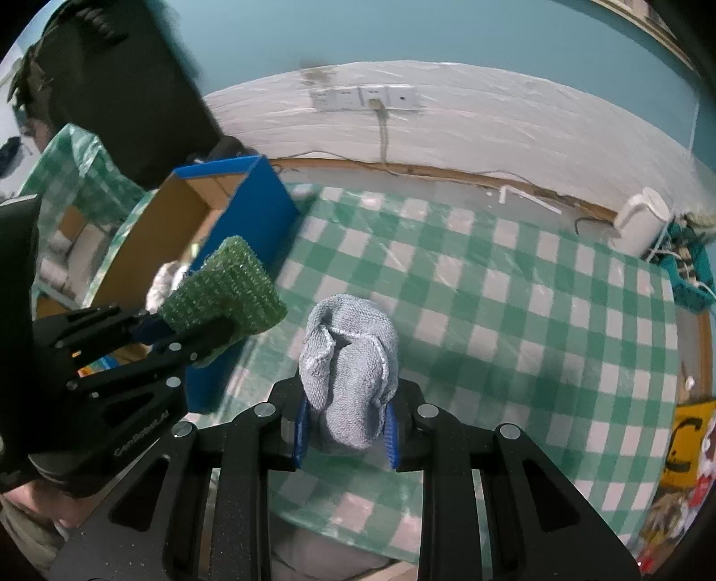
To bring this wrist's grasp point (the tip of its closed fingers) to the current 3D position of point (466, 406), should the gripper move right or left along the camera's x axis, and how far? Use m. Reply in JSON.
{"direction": "right", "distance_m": 0.121}

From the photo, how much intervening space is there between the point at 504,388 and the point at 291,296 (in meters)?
0.261

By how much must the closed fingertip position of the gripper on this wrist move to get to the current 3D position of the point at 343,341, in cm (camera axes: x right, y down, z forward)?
(-0.2, -1.8, -3.3)

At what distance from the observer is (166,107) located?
2.267 feet

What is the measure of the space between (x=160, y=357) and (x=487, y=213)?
1.167ft

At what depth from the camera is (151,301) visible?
0.330 meters

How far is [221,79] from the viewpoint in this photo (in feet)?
2.376

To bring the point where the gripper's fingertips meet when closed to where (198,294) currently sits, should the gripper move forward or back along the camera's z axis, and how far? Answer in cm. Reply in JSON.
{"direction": "forward", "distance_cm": 2.4}

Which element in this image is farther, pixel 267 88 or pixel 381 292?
pixel 267 88

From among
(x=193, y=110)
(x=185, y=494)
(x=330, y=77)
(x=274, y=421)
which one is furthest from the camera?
(x=193, y=110)

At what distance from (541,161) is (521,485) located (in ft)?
3.013

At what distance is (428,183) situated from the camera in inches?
33.86

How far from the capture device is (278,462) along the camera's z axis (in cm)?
6.5

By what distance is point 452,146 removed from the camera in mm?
739

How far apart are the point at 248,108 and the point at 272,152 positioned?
0.765 feet

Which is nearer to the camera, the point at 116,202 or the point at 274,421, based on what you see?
the point at 274,421

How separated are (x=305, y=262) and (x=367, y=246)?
78 millimetres

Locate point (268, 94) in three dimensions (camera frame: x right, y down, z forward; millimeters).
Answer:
(-271, -684, 764)

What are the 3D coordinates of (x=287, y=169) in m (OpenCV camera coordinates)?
(-0.244, -0.504, 1.065)

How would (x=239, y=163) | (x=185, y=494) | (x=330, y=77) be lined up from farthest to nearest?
(x=330, y=77)
(x=239, y=163)
(x=185, y=494)

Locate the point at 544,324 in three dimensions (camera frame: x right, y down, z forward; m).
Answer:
(0.226, 0.039, 0.254)

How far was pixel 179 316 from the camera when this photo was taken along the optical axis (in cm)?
14.6

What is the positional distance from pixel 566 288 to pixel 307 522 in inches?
15.27

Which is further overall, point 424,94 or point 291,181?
point 291,181

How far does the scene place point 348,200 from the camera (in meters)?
0.364

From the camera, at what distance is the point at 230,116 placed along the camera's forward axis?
898 mm

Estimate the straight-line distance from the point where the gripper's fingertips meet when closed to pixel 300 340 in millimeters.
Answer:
180
